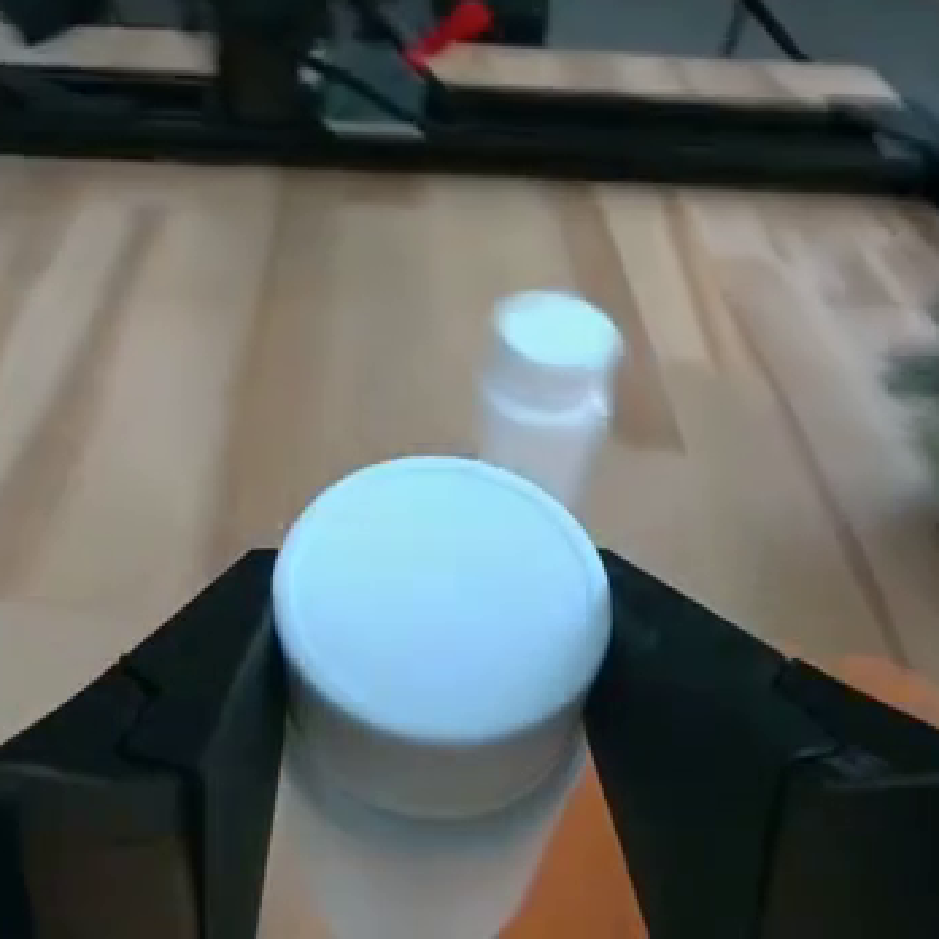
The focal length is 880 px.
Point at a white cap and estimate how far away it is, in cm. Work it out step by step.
Position in the image: (438, 570)
Endpoints: (441, 460), (441, 813)
Span in pixels = 813 − 460 = 353 px
True span ≈ 4.0 cm
Distance from the camera = focal length × true span / span in pixels = 880 × 4.0 / 353 = 10.0 cm
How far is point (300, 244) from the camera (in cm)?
42.2
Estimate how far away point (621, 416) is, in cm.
34.3
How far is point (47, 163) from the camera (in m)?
0.466
